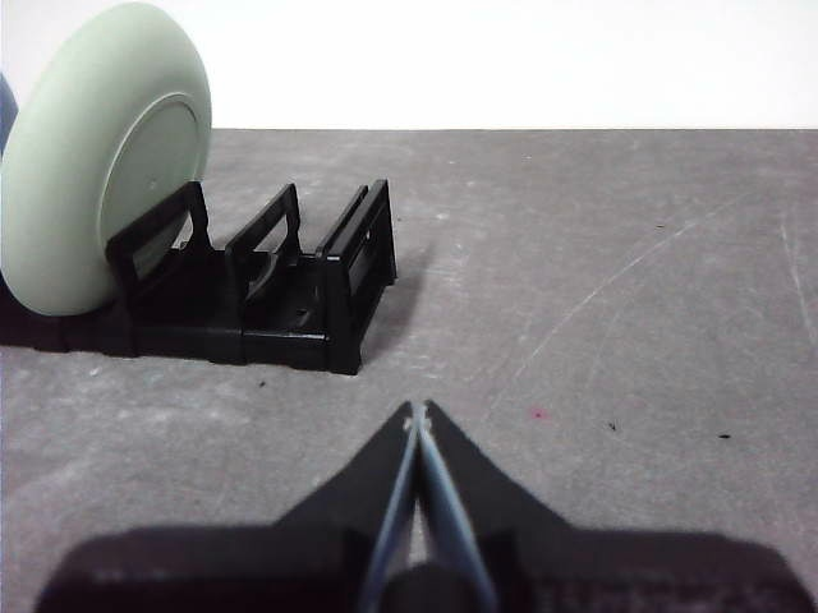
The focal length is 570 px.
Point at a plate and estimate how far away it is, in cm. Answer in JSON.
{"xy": [109, 134], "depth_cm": 29.6}
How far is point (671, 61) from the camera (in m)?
0.681
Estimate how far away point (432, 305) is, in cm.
40.4
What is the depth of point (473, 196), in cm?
56.9
